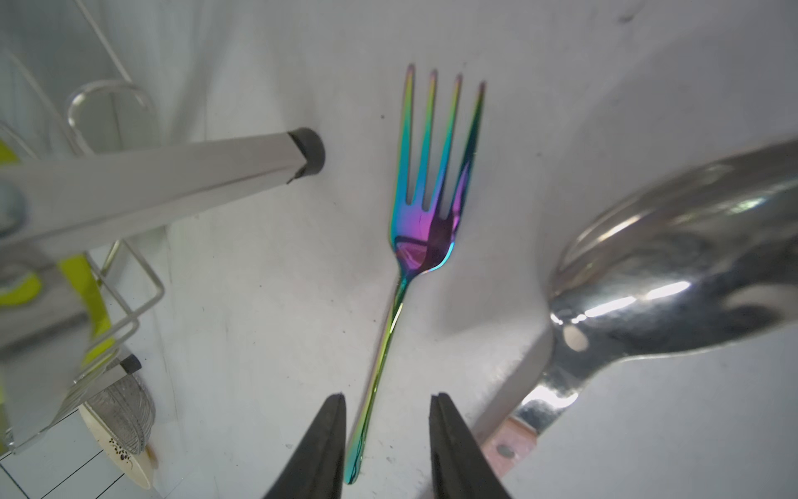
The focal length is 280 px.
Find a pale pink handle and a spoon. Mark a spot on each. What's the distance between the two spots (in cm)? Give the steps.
Pale pink handle: at (513, 440), depth ≈ 11.5 cm
Spoon: at (674, 277), depth ≈ 7.2 cm
Offset in the image plane ≈ 7.0 cm
Depth offset = 11.5 - 7.2 = 4.3 cm
Straight-line distance = √(offset in the image plane² + depth offset²) = √(7.0² + 4.3²) = 8.2 cm
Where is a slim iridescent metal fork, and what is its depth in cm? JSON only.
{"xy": [422, 226], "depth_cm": 10.1}
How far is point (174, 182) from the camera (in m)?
0.06
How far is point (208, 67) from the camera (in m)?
0.12
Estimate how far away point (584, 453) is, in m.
0.10
